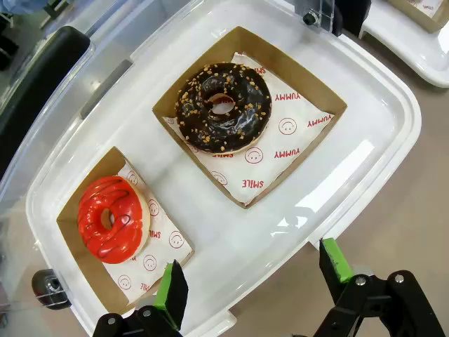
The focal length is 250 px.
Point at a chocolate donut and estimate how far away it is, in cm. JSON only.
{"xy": [214, 133], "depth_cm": 23.8}
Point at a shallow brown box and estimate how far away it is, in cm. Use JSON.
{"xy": [108, 293], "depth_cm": 23.6}
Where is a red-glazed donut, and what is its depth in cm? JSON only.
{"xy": [116, 245], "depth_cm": 22.7}
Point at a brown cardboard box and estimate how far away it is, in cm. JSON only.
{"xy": [240, 40], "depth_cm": 26.2}
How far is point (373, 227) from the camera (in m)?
0.231
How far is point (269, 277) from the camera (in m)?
0.232
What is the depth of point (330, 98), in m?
0.239
